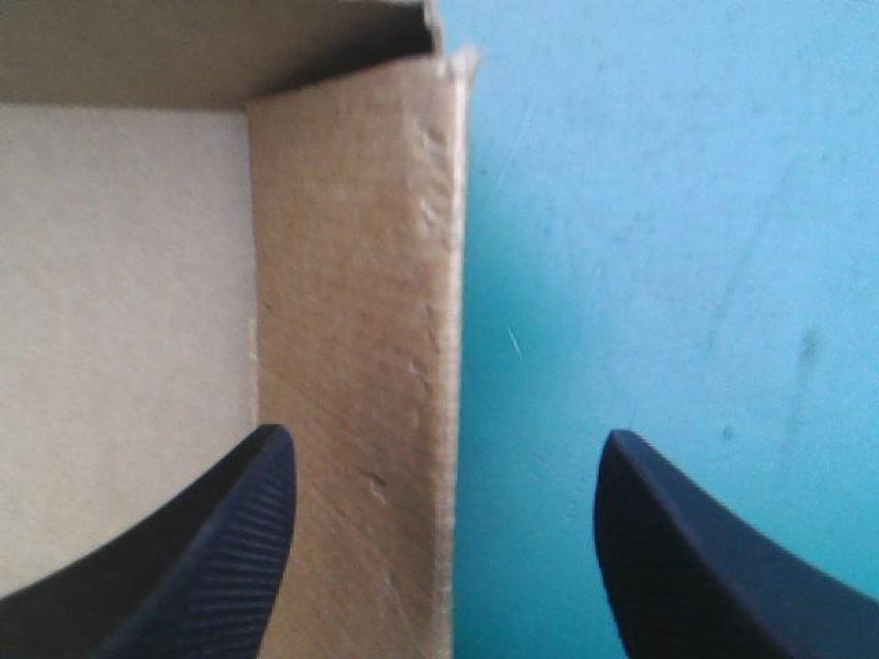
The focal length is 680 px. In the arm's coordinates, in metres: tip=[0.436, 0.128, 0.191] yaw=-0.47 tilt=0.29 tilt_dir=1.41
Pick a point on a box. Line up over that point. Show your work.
Box: pixel (234, 175)
Where the gripper would land: (469, 367)
Error right in the picture ≈ -0.077 m
Error up in the picture ≈ 0.061 m
Picture right, in the arm's axes = (cos(yaw), sin(yaw)) = (cos(-0.47), sin(-0.47)) = (0.892, -0.453)
Picture up, in the arm's axes = (-sin(yaw), cos(yaw)) = (0.453, 0.892)
Move = error right * picture right + error up * picture up = -0.077 * (0.892, -0.453) + 0.061 * (0.453, 0.892) = (-0.041, 0.089) m
Target = tip + move = (0.436, 0.128) + (-0.041, 0.089) = (0.395, 0.217) m
Distance to move = sqrt((-0.041)^2 + 0.089^2) = 0.098 m
Already lined up (within 0.02 m)? 0.098 >= 0.02, so no
